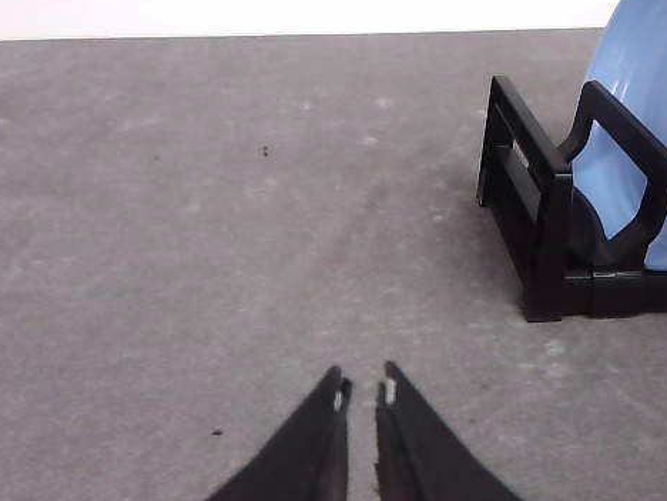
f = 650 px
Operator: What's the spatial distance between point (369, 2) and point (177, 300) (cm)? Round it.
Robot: Roughly 48 cm.
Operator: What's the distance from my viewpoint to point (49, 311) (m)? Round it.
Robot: Maybe 0.33 m.
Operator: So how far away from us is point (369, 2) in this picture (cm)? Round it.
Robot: About 69 cm from the camera.
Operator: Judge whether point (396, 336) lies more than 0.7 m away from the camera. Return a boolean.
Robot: false
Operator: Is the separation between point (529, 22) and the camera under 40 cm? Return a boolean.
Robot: false
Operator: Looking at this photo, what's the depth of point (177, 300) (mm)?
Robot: The camera is 331 mm from point (177, 300).
